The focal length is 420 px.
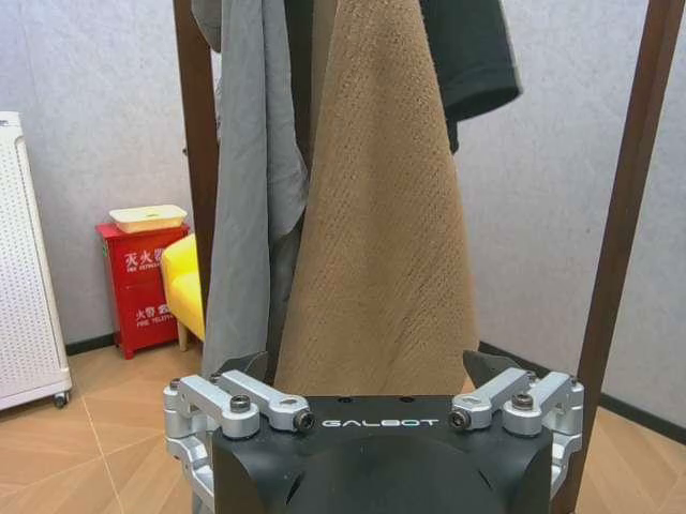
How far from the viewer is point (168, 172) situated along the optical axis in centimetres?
202.9

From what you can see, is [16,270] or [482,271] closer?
[16,270]

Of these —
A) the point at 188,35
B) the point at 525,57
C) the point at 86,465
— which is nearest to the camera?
the point at 188,35

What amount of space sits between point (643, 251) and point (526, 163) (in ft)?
1.763

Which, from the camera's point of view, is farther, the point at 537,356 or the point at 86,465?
the point at 537,356

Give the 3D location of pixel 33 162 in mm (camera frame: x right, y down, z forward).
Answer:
(-1261, -409, 1692)

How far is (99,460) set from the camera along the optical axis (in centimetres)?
129.9

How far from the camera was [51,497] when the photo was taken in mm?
1170

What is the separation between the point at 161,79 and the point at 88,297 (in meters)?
1.046

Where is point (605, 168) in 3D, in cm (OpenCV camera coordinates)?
(92.4, -33.7, 149.4)

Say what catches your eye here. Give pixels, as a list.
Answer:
- black garment (472, 55)

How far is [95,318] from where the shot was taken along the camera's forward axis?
6.407 feet

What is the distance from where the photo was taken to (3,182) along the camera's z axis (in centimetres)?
131.6

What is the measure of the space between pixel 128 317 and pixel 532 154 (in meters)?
1.839

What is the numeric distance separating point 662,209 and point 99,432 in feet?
6.663

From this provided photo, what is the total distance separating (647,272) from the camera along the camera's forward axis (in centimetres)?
144.7

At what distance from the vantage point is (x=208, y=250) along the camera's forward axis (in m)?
0.493

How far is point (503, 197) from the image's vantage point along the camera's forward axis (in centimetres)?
181.7
